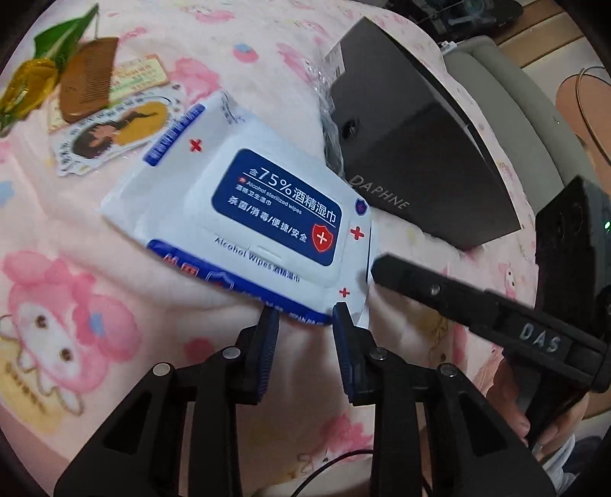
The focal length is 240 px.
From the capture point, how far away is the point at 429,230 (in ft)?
0.80

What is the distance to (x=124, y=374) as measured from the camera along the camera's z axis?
72 mm

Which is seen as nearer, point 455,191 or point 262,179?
point 262,179

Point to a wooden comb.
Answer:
[89,80]

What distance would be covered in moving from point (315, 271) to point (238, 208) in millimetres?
50

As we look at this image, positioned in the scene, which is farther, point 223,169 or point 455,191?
point 455,191

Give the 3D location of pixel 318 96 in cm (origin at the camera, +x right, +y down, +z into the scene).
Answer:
(1.4, -15.6, 20.4)

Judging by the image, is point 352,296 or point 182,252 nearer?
point 182,252

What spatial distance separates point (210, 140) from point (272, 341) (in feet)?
0.33

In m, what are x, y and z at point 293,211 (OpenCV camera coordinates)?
(-0.005, -0.020, 0.120)

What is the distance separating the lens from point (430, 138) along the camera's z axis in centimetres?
12.6

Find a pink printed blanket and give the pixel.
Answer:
(76, 306)

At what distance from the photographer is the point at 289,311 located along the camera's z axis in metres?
0.11

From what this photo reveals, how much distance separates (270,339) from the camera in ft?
0.30

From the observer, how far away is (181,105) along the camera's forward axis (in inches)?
4.90

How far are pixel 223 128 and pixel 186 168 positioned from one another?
0.107ft

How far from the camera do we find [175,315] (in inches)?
3.82

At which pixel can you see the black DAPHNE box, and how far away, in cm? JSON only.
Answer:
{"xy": [412, 152], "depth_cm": 14.1}

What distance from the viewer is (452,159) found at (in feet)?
0.46

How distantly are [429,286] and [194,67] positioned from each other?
0.23 meters
